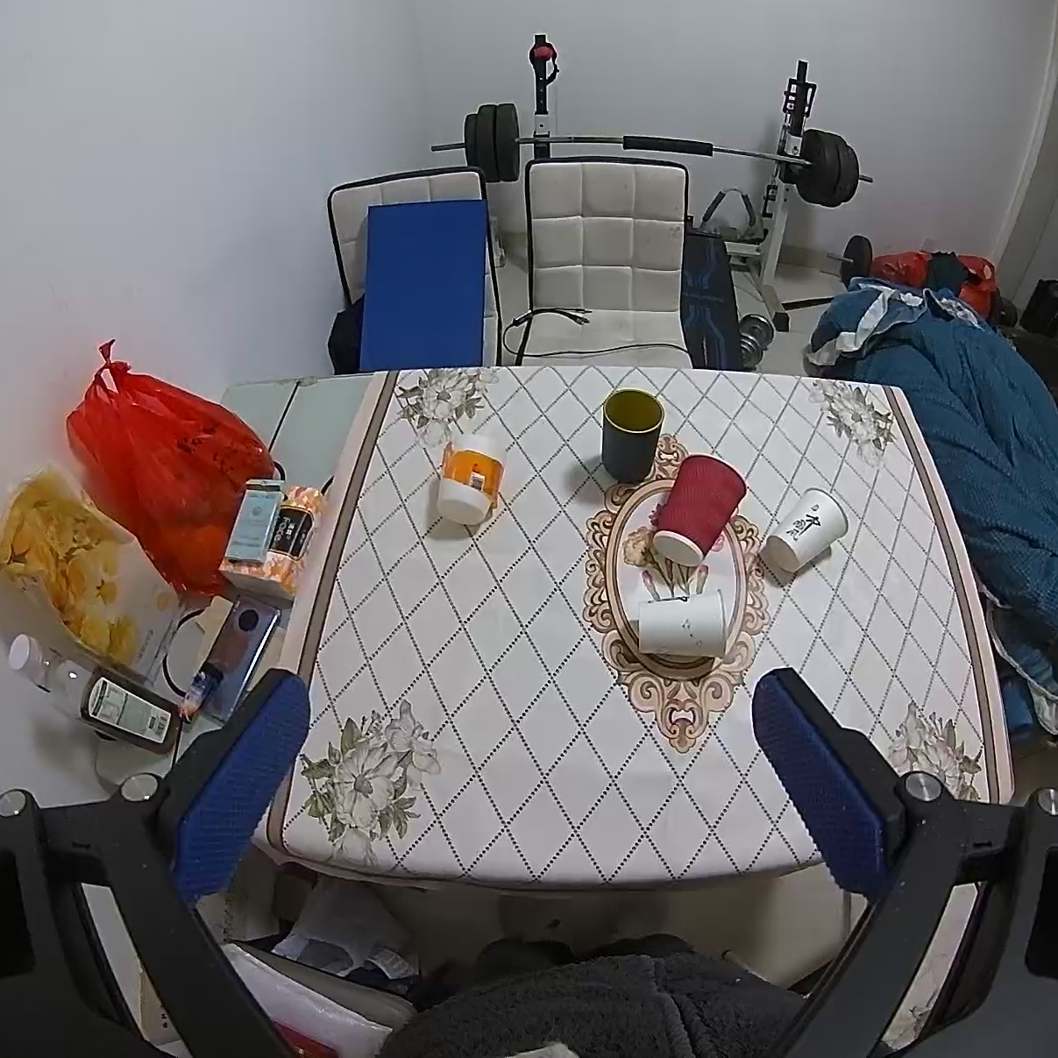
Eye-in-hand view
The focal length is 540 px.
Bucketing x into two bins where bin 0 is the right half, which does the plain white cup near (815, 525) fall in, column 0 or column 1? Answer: column 0
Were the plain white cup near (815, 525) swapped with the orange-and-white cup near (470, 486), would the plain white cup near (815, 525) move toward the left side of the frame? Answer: yes
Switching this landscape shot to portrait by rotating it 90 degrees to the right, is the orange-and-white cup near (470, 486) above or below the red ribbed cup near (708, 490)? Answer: above
